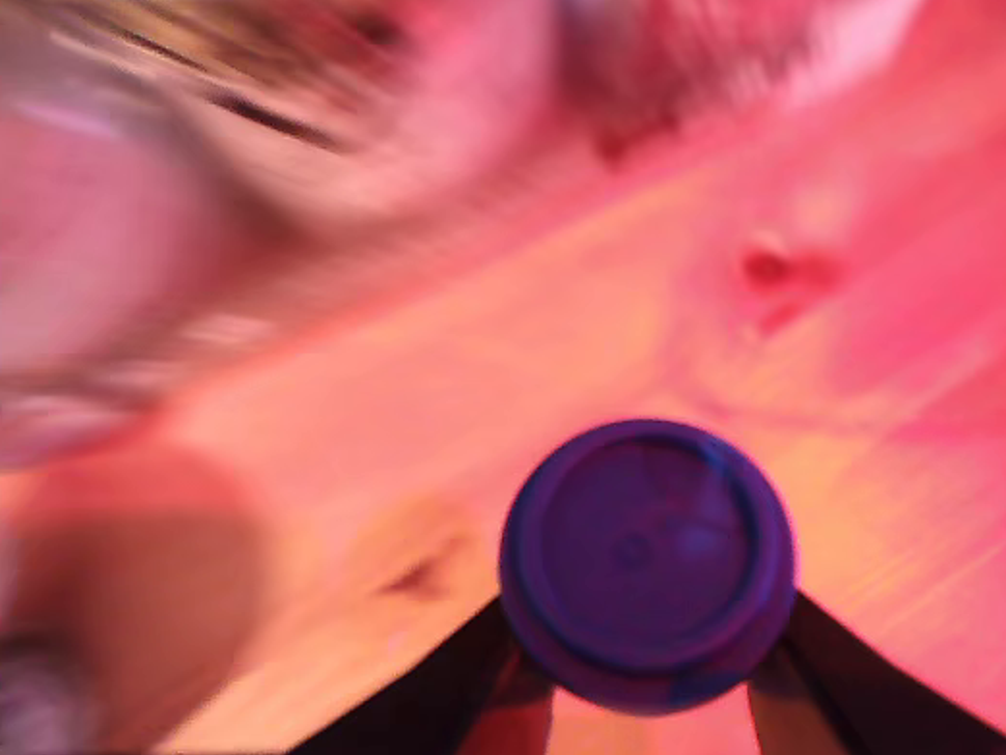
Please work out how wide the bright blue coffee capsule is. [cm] 3.2
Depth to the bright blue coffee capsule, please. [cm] 9.2
